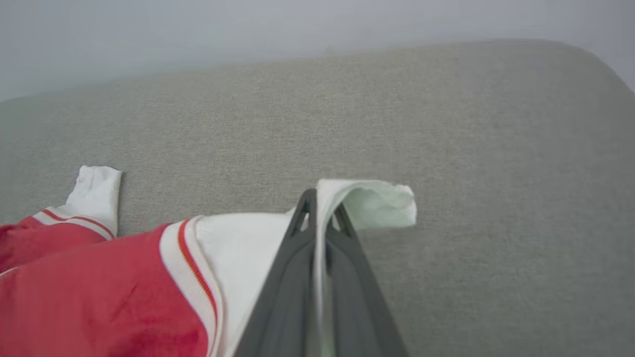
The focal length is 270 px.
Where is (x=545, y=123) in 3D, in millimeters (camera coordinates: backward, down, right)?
(-241, -51, 211)

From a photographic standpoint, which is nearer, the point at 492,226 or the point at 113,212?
the point at 492,226

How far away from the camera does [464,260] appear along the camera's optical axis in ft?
0.615

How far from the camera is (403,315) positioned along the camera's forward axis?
0.574 ft

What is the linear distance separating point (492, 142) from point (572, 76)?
148 mm

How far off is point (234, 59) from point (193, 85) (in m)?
0.200

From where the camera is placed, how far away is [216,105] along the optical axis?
0.315 meters

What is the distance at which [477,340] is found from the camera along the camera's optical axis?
0.163m

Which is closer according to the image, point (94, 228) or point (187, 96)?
point (94, 228)

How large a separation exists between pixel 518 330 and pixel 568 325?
32mm

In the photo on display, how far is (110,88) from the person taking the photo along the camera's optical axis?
1.287 ft

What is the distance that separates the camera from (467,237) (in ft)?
0.640

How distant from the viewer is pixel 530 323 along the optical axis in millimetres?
163

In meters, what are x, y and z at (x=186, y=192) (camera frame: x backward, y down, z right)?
(-0.249, 0.013, -0.123)

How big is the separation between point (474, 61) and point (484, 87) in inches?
1.85

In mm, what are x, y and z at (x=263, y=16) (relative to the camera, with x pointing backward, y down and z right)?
(-451, -276, -92)

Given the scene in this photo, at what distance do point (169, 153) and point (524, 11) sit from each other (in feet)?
1.851

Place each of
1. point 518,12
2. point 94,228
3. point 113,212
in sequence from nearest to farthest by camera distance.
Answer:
1. point 94,228
2. point 113,212
3. point 518,12

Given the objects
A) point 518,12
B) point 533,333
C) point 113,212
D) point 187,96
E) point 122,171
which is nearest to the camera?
point 533,333

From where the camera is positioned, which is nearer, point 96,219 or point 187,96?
point 96,219

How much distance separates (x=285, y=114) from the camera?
0.288m

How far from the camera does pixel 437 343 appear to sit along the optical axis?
165 mm

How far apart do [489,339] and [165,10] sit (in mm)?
606
